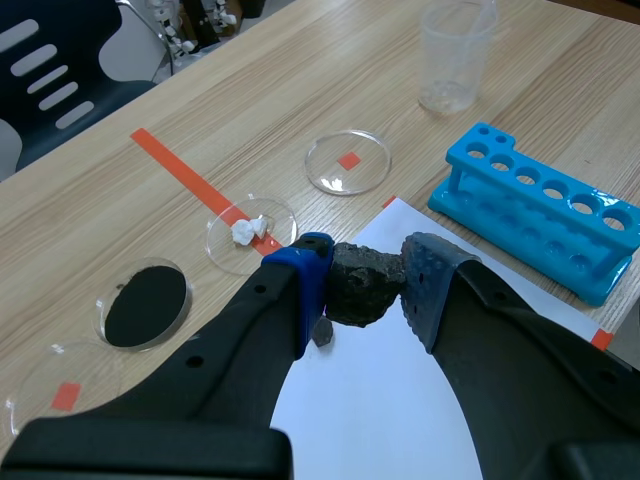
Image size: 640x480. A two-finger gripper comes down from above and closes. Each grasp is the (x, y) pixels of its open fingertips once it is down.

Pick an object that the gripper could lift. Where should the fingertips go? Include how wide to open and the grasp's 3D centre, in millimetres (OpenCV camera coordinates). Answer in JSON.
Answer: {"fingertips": [[216, 244], [285, 220]], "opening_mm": 69, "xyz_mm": [-68, -14, 374]}

